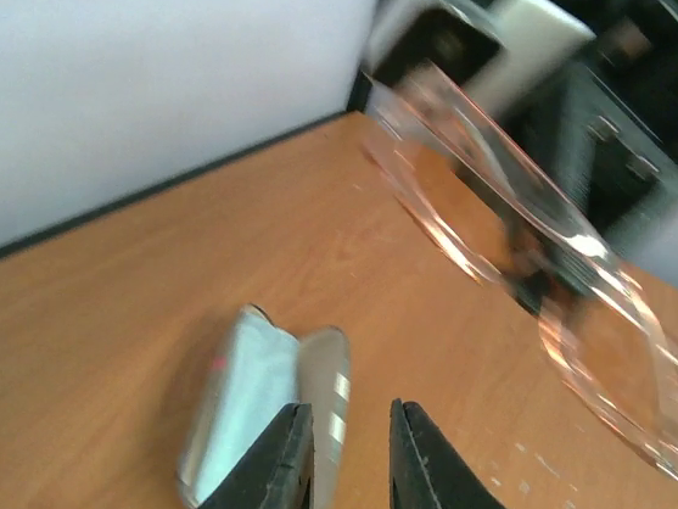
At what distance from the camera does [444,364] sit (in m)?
0.444

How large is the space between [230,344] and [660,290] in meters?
0.613

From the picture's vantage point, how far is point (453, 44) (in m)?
0.177

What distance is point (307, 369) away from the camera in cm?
37.1

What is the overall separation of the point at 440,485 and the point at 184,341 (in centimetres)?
35.5

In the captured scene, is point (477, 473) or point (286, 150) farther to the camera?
point (286, 150)

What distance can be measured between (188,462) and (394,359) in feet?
0.682

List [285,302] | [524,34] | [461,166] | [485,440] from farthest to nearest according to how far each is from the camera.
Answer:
[285,302]
[485,440]
[524,34]
[461,166]

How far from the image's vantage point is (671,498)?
0.397 m

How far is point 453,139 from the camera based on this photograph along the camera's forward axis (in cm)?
13.4

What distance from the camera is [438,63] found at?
0.603 feet

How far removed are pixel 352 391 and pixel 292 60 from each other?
0.470m

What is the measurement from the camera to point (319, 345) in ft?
1.252

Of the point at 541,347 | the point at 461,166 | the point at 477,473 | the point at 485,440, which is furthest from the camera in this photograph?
the point at 541,347

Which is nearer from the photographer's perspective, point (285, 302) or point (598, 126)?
point (598, 126)

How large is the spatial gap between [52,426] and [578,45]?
1.190ft

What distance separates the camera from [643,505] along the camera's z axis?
38.4 centimetres

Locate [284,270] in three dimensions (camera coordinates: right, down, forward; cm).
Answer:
(-5.5, 1.7, 48.0)

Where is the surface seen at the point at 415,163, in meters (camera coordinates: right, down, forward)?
(0.022, -0.025, 0.134)

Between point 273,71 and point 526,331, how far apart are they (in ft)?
1.494

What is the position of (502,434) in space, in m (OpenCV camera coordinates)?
(0.139, 0.153, 0.401)

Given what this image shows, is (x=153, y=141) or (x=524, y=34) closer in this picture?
(x=524, y=34)

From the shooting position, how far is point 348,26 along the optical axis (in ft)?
2.398
